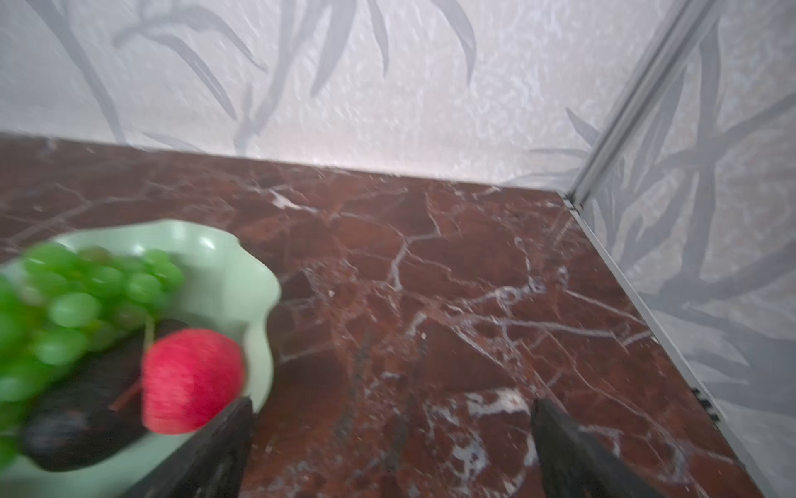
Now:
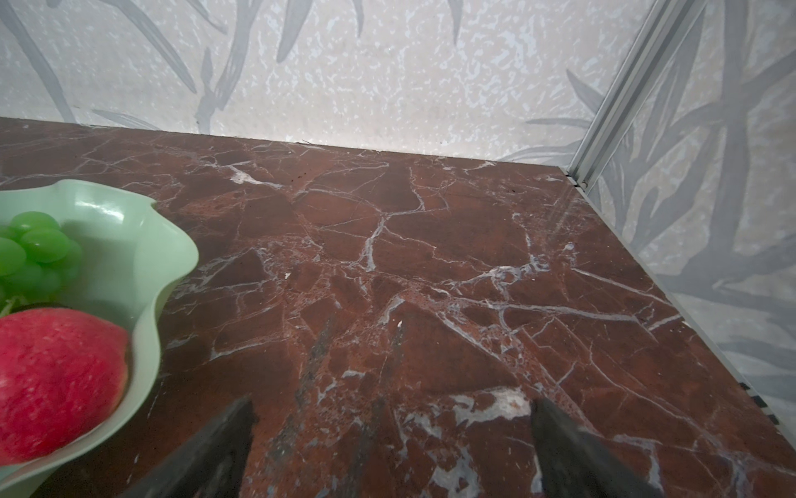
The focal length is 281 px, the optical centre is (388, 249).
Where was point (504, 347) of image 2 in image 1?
[506, 356]
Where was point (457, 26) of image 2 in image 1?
[471, 70]
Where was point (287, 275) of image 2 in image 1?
[331, 293]
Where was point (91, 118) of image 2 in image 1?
[142, 139]
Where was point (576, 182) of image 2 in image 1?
[572, 205]
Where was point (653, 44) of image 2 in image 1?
[642, 91]
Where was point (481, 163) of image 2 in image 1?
[489, 188]
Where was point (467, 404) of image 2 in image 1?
[477, 400]
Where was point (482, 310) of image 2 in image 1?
[489, 325]
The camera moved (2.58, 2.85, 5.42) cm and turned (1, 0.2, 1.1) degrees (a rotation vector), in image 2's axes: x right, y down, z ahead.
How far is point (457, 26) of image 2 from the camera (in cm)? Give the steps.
In image 1: (471, 70)
Lens distortion: small, but non-square pixels can throw off triangulation
Estimated depth ≈ 35.8 cm
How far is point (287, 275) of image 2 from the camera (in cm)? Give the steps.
In image 1: (331, 293)
Lens distortion: small
Without the rotation = (331, 293) rotated by (-1, -0.2, -1.1) degrees = (331, 299)
Shift in x = 331 - 287 = 44 px
Pixels from centre = 331 - 388 = -57 px
Depth = (focal length × move right - pixels from centre × move ahead) / shift = (281 × 2.58 - (-57) × 5.42) / 44 = (724.98 - (-308.94)) / 44 = 1033.92 / 44 = 23.5 cm
